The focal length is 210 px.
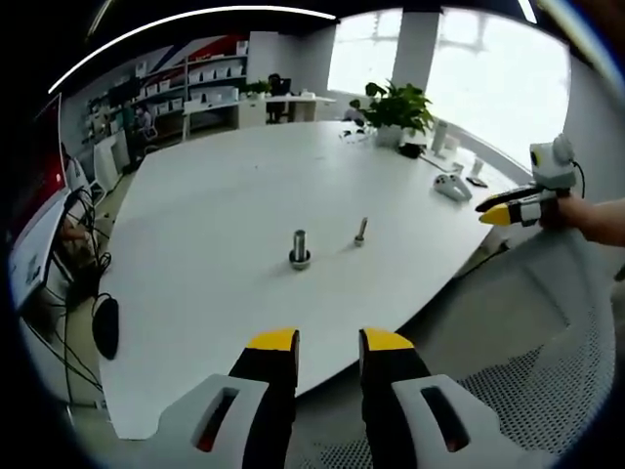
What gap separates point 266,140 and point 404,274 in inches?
32.86

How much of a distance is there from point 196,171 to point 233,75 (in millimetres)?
5204

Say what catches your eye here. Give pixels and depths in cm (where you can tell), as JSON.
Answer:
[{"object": "grey mesh chair", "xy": [547, 371]}, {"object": "thinner bolt", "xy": [360, 232], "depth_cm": 39.3}, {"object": "potted plant", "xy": [394, 106], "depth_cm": 80.2}, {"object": "thick threaded stud", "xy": [300, 246], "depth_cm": 31.5}, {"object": "white round table", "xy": [215, 195], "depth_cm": 48.0}, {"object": "dark mouse", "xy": [105, 340]}]

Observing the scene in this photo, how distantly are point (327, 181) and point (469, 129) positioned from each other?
2.410 metres

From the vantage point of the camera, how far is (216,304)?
0.271 metres

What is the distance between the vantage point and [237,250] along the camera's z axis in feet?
1.168

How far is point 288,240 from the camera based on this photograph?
1.276 feet

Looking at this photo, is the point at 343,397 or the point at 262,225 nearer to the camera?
the point at 343,397

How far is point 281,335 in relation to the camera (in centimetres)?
9.6

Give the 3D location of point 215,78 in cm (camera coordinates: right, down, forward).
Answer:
(-271.4, -393.3, 340.1)

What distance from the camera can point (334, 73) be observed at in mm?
3353

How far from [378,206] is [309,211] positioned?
0.180 meters

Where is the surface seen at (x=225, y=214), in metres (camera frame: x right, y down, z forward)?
(-0.227, -0.055, 0.427)

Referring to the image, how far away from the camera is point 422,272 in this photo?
364 millimetres

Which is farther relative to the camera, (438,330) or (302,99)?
(302,99)

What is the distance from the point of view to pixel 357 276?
34.4 centimetres

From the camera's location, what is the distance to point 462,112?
1751 mm

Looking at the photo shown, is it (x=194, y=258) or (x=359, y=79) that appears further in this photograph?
(x=359, y=79)
